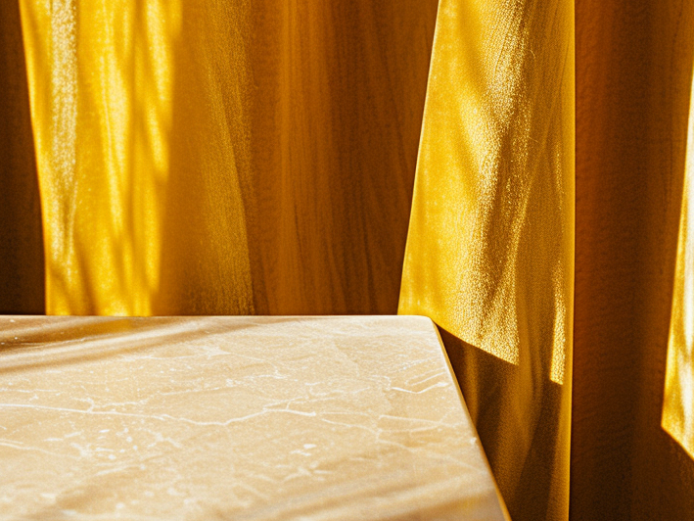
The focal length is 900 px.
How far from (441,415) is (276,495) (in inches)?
4.9

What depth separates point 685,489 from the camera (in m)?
0.75

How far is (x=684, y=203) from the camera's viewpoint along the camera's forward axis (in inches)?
30.1

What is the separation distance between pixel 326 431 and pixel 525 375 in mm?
324

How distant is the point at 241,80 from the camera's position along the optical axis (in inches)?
32.3

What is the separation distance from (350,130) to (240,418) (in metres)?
0.47

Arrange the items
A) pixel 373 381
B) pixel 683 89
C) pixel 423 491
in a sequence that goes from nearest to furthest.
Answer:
pixel 423 491
pixel 373 381
pixel 683 89

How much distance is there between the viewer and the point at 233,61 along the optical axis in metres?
0.82

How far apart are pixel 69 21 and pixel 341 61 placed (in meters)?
0.26

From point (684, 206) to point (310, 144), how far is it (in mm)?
351

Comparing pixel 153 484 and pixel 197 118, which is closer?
pixel 153 484

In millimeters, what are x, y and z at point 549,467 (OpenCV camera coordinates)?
(164, 168, 727)

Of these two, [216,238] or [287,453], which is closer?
[287,453]

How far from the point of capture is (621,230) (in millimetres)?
834

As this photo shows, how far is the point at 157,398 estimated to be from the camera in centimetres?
52

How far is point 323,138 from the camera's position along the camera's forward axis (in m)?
0.89

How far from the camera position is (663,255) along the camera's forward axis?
2.68 feet

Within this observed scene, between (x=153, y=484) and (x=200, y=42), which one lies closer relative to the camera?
(x=153, y=484)

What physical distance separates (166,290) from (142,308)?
4 centimetres

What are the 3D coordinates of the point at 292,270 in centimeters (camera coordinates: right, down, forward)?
(-5, 1, 88)

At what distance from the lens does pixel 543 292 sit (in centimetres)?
73

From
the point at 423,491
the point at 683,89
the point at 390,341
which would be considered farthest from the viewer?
the point at 683,89

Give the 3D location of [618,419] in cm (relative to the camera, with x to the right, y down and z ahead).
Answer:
(25, 15, 84)
